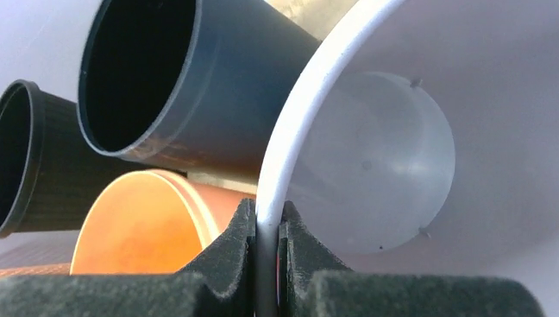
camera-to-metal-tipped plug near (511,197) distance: Metal-tipped plug not visible.
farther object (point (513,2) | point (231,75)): Point (231,75).
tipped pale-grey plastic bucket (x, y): (383,155)
